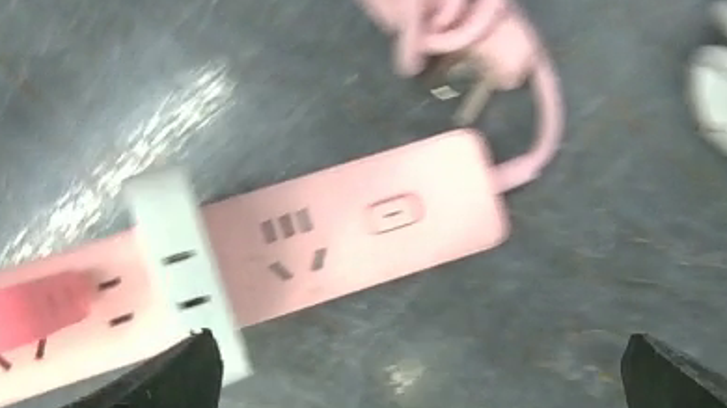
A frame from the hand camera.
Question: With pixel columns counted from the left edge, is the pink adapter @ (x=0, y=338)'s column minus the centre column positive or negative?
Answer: negative

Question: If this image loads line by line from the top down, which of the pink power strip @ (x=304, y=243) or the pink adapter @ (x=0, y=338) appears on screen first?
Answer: the pink power strip

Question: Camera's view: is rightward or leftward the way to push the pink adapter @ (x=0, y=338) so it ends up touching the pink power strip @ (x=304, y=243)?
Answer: rightward

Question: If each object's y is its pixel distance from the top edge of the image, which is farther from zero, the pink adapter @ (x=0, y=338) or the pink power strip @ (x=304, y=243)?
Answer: the pink adapter

